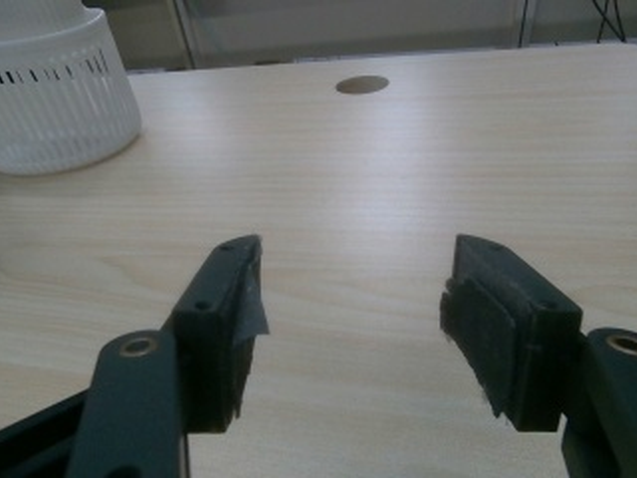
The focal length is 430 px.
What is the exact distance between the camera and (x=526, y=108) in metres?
0.335

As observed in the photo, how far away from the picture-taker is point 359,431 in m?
0.148

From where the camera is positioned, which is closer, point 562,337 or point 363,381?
point 562,337

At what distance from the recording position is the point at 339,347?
17.7 cm

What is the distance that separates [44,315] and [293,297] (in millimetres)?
124

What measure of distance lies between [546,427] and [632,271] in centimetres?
15.5

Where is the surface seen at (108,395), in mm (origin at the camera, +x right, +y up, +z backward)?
(-28, -21, -57)

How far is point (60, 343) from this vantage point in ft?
0.639

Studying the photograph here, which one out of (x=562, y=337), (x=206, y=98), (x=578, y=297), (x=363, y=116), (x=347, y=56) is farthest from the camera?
(x=347, y=56)

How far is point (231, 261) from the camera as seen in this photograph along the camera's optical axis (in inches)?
3.50

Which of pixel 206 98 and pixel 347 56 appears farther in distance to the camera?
pixel 347 56

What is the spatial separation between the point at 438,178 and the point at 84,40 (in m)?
0.262

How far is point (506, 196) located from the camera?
24.7 centimetres

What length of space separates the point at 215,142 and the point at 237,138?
1.8 cm

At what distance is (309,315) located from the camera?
192 millimetres

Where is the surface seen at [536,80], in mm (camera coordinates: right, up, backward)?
(191, 139, -378)

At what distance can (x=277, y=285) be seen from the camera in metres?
0.210

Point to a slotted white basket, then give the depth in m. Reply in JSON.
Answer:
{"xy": [24, 94], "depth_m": 0.299}
